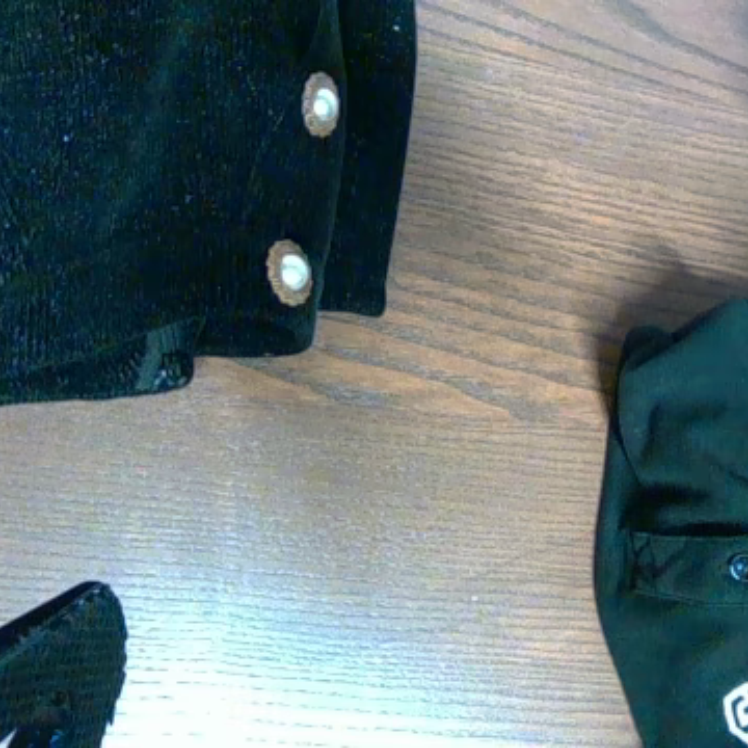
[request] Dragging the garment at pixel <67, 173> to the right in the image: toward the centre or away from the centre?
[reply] Toward the centre.
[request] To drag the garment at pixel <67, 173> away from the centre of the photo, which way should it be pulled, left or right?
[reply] Left.
